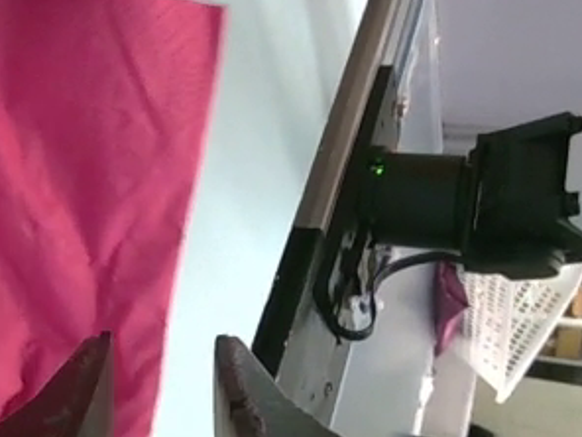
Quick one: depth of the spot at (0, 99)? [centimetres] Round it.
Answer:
16 cm.
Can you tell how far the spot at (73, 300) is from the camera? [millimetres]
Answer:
174 mm.
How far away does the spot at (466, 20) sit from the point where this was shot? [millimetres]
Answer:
802 mm.
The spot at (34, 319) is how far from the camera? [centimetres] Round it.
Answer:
18 cm.
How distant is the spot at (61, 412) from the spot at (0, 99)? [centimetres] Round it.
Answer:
9 cm.
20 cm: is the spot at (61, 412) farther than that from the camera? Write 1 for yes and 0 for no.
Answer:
0
